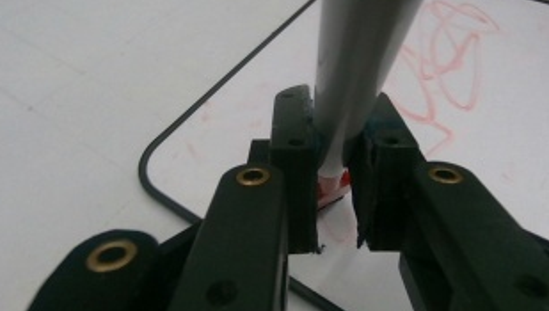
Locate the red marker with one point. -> (365, 64)
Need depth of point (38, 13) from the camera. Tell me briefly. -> About 9.7 in.
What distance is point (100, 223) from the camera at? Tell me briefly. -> 6.0 in or so.
